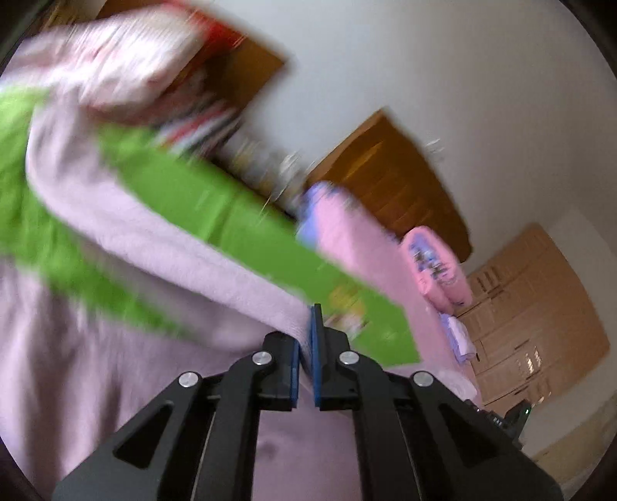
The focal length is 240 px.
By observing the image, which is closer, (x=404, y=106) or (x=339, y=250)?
(x=339, y=250)

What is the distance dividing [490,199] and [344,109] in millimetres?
1699

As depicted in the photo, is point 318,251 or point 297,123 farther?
point 297,123

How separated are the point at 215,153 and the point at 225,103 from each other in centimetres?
46.9

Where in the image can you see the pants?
(127, 231)

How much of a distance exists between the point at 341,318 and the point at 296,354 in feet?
1.170

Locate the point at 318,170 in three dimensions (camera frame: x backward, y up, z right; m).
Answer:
(-1.542, 0.565, 0.073)

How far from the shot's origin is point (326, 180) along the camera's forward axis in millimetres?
1491

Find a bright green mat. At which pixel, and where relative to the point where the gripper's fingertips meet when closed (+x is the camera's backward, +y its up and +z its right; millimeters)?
(247, 231), offset (-245, 72, -97)

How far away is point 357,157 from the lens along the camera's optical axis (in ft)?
4.734

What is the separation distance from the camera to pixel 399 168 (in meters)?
1.477

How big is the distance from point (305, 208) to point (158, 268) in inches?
49.05

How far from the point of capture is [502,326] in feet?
6.612

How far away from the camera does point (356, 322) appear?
0.460 meters

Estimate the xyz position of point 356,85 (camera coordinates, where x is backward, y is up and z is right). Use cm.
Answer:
(-120.2, 106.3, 30.7)

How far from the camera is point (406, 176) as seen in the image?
1.516 m

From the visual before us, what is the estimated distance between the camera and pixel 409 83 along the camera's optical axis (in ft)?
3.836

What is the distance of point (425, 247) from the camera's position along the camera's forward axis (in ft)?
5.189

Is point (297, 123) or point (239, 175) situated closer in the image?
point (239, 175)
